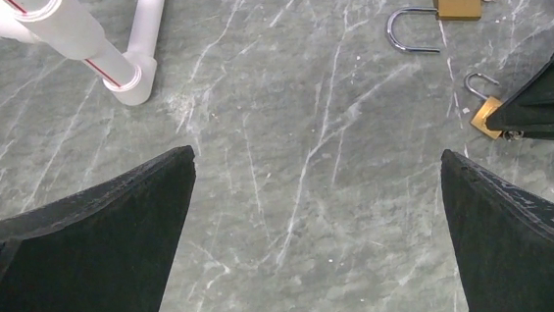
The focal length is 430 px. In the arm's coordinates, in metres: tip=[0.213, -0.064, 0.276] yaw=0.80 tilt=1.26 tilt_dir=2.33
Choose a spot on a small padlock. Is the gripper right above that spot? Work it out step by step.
Small padlock: pixel (483, 112)
Where the gripper would land: (296, 227)
Gap right in the image ≈ 0.190 m
Gap up in the image ≈ 0.117 m
Image right, in the arm's axes = (cos(yaw), sin(yaw)) = (cos(0.80), sin(0.80)) = (0.697, 0.717)
Image up, in the arm's axes = (-sin(yaw), cos(yaw)) = (-0.717, 0.697)
Move = gap right × image right + gap up × image up = 0.190 × (0.697, 0.717) + 0.117 × (-0.717, 0.697) = (0.049, 0.218) m
Target = tip + move = (0.213, -0.064) + (0.049, 0.218) = (0.262, 0.154) m
Length of the move = √(0.049² + 0.218²) = 0.223 m
Lined up (within 0.02 m)? 0.223 ≥ 0.02, so no
